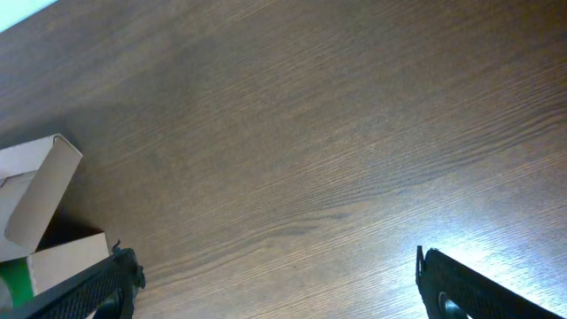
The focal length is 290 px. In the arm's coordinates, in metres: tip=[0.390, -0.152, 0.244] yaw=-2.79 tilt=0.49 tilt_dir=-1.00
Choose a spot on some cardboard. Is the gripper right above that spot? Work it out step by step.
Cardboard: at (27, 160)
Spot straight below the gripper: (306, 197)
Error right in the picture ≈ -0.374 m
Error up in the picture ≈ 0.044 m
Picture right, in the arm's axes = (cos(yaw), sin(yaw)) = (cos(-2.79), sin(-2.79)) = (-0.939, -0.344)
Picture up, in the arm's axes = (-sin(yaw), cos(yaw)) = (0.344, -0.939)
Move = error right · picture right + error up · picture up = -0.374 · (-0.939, -0.344) + 0.044 · (0.344, -0.939) = (0.366, 0.087) m
Target = tip + move = (0.390, -0.152) + (0.366, 0.087) = (0.756, -0.065) m
Distance to move = √(0.366² + 0.087²) = 0.376 m
Lined up (within 0.02 m)? 0.376 ≥ 0.02, so no
